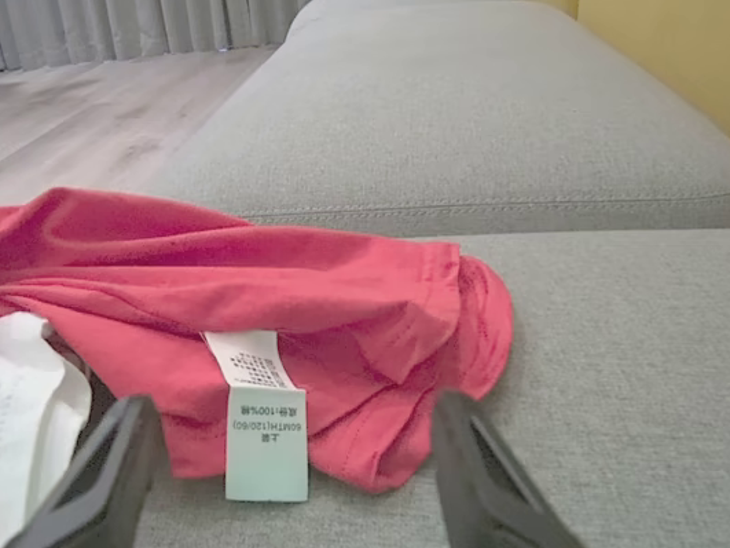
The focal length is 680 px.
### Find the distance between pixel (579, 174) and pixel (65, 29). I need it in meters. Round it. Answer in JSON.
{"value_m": 3.66}

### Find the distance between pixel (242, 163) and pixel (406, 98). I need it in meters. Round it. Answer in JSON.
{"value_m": 0.19}

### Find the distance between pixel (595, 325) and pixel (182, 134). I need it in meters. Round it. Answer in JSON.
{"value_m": 2.01}

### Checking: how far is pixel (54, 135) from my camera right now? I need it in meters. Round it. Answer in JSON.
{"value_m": 2.27}

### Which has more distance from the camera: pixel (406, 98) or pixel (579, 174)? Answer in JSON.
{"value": "pixel (406, 98)"}

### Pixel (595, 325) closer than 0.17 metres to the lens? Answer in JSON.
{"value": false}

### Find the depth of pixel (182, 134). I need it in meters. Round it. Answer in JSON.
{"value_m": 2.13}

